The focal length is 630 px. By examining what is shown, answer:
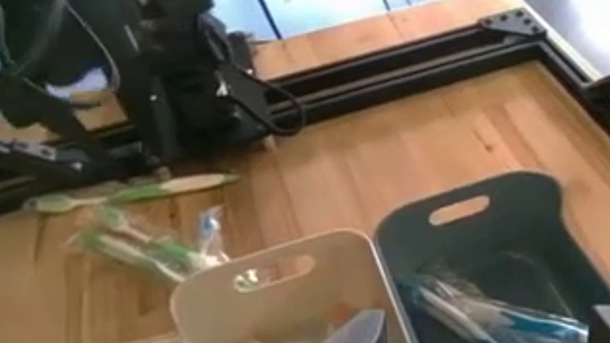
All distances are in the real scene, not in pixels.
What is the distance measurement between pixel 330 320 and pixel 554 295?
17.0 centimetres

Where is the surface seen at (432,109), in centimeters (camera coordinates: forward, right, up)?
(64.8, 13.4, 6.5)

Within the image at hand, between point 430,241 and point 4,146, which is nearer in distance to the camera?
point 430,241

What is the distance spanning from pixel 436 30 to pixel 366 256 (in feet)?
1.311

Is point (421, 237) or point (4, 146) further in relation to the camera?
point (4, 146)

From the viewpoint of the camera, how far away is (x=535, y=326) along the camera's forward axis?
38.2cm

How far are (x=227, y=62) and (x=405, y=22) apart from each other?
24.1 centimetres

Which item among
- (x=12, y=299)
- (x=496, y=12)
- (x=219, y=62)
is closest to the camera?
(x=12, y=299)

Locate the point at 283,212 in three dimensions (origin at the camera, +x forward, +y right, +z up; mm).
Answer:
(582, -17, -37)

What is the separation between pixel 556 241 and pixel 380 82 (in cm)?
30.1

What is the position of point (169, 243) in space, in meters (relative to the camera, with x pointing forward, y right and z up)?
(0.578, -0.114, -0.064)

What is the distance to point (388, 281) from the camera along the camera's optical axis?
1.284 ft

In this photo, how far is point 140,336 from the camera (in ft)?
1.685

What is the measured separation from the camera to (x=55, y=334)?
536 millimetres

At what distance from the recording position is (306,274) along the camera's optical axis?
0.452 meters

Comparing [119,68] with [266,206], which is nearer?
[119,68]

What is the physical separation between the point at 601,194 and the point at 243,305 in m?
0.314

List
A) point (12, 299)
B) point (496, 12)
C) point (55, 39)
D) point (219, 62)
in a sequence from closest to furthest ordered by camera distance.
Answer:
point (55, 39)
point (12, 299)
point (219, 62)
point (496, 12)

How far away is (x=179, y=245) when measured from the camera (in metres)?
0.574

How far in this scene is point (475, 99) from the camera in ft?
2.113

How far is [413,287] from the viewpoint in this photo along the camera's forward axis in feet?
1.476

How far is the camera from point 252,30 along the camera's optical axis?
2.530m

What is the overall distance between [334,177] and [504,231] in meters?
0.189
